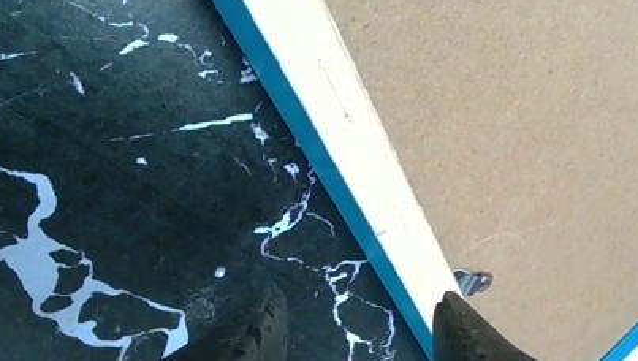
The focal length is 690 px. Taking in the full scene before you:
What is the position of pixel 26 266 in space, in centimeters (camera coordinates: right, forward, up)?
(-6.0, 14.5, -1.8)

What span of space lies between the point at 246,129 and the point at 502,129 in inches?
3.06

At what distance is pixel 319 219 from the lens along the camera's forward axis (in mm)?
185

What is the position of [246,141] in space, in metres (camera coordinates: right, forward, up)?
(-0.016, 0.161, 0.009)

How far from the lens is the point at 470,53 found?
174mm

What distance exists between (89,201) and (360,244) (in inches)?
2.82

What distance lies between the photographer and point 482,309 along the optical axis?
0.766ft

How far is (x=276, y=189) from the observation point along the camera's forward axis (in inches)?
6.78

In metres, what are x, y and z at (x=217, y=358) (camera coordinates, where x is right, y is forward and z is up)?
(-0.015, 0.100, -0.026)

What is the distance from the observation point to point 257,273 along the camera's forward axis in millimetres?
181

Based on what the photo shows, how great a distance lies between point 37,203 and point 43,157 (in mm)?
10

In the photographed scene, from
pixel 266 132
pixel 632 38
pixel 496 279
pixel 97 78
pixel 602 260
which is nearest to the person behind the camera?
pixel 97 78

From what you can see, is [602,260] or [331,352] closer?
[331,352]

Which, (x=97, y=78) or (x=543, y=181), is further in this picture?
(x=543, y=181)

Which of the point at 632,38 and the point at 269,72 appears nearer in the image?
the point at 269,72

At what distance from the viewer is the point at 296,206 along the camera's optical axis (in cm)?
17.8

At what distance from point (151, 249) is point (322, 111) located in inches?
1.99

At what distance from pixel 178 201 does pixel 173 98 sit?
0.025m

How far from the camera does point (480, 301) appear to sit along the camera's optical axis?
23.1cm

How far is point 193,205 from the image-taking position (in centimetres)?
16.1

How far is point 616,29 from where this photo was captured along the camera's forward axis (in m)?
0.201

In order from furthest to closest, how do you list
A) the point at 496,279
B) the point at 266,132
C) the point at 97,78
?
the point at 496,279
the point at 266,132
the point at 97,78

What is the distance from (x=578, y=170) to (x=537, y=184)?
20 millimetres
